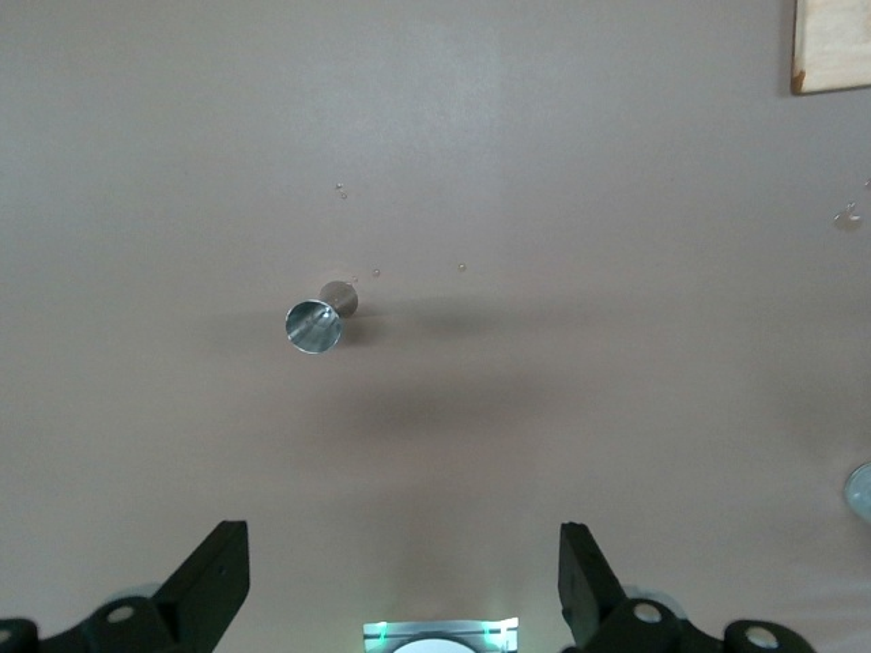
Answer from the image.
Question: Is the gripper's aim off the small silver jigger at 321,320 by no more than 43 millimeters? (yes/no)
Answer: no

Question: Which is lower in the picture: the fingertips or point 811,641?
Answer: point 811,641

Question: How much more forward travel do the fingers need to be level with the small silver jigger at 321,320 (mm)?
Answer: 300 millimeters

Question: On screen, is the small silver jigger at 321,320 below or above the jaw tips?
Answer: above

